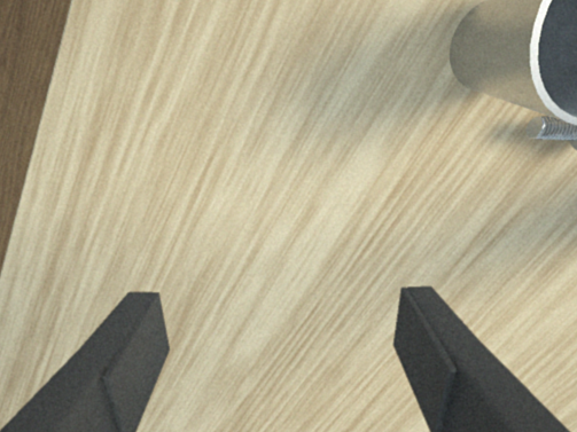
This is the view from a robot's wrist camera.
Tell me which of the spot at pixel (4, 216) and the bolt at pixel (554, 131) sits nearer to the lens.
The bolt at pixel (554, 131).
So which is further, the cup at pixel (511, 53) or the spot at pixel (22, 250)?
The spot at pixel (22, 250).
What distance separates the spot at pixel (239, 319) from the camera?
308 mm.
